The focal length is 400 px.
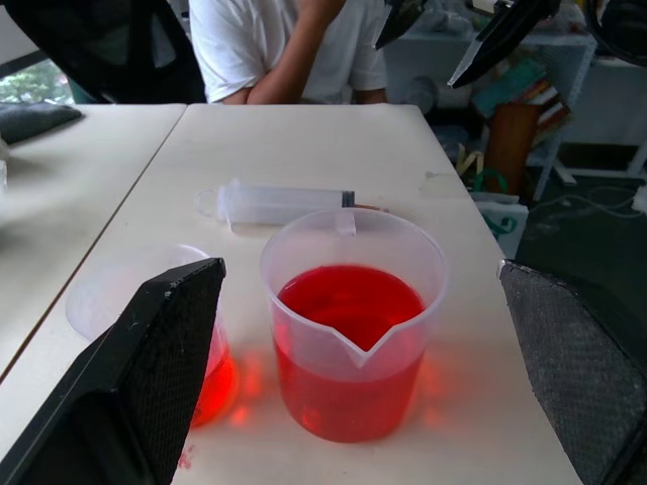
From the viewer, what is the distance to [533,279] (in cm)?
8.6

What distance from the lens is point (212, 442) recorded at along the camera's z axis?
0.22 meters

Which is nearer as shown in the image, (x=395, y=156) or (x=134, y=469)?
(x=134, y=469)

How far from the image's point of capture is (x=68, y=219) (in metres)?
0.39

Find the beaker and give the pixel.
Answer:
(354, 333)

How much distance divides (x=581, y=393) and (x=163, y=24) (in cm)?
145.2

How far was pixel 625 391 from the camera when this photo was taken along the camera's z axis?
0.200 feet

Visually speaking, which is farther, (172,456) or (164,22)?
(164,22)

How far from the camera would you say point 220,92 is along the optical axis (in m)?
0.85

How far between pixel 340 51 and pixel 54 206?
2.349 feet

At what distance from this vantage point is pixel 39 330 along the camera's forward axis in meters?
0.28

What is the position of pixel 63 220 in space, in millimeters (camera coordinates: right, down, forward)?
(-260, -24, 392)

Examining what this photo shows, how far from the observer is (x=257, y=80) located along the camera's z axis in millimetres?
837

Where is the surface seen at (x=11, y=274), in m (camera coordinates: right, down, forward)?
(-0.260, 0.024, 0.327)

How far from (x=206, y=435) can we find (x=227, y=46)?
2.584ft

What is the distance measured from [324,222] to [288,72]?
0.67 metres

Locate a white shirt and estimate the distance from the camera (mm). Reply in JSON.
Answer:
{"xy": [242, 42], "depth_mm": 810}

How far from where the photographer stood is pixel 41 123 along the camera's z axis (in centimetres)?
56.1

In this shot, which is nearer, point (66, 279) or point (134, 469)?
point (134, 469)
